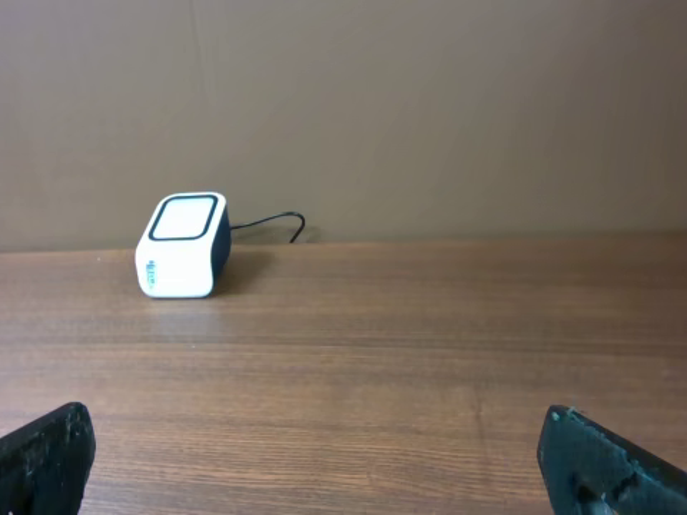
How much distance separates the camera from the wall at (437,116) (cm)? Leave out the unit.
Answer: 55.9
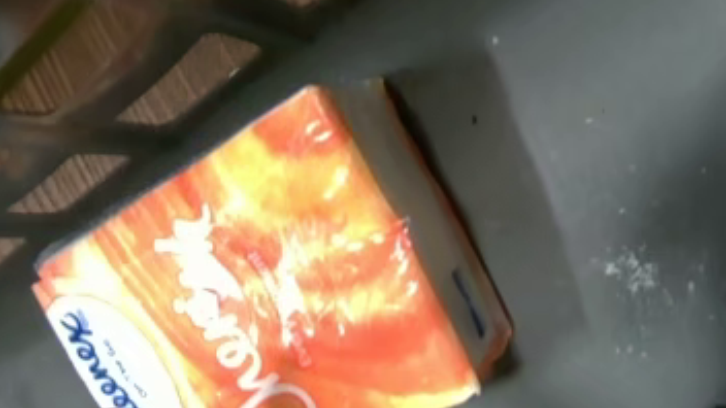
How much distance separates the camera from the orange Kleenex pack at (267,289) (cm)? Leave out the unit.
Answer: 9.7
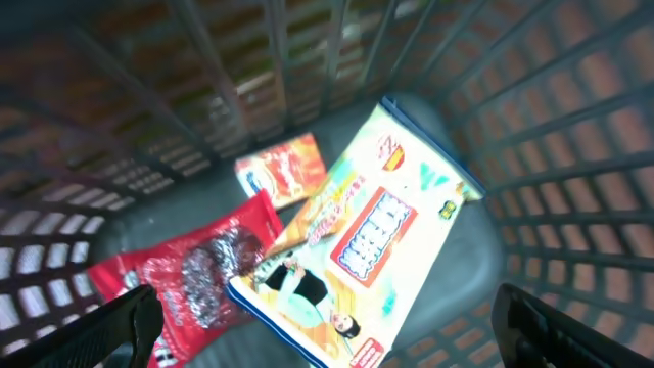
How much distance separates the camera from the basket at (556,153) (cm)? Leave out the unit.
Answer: 23.2
